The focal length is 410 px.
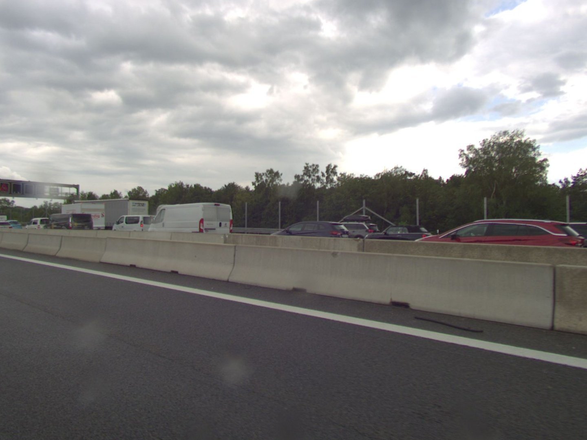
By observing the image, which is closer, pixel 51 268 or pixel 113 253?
pixel 51 268

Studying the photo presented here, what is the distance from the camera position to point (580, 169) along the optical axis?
78.1 metres

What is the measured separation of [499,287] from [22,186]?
8335 cm

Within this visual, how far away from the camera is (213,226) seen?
60.9 ft

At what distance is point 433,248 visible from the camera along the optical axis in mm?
10762

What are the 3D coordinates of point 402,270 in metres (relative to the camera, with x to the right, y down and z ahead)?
(1.75, 0.79, 6.69)

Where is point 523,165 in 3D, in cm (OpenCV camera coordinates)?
(2876, -670, 5281)

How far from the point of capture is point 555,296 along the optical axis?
5.48 meters

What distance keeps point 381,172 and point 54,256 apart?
221 feet

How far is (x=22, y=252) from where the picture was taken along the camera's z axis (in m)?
16.1

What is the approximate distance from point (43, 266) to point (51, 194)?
74.4 metres

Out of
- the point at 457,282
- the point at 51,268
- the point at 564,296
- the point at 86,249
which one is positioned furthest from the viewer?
the point at 86,249

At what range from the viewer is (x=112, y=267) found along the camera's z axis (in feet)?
37.5

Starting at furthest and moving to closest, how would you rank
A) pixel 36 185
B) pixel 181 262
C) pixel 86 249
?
pixel 36 185, pixel 86 249, pixel 181 262

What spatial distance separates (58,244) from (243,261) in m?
9.72

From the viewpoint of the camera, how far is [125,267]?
11.5 meters

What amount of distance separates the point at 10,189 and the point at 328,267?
79.9 metres

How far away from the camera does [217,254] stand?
9.45 meters

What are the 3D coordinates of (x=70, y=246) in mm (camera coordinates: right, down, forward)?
(-8043, 946, 14229)

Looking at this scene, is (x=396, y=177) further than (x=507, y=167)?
Yes

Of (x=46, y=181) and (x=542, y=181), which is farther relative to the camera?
(x=46, y=181)

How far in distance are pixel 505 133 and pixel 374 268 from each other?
60728 mm

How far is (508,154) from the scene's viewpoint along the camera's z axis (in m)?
58.3
